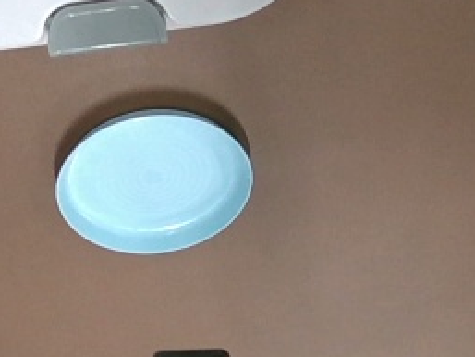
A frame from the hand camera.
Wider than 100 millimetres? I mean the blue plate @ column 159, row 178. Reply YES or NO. YES
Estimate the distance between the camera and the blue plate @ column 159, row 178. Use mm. 691 millimetres
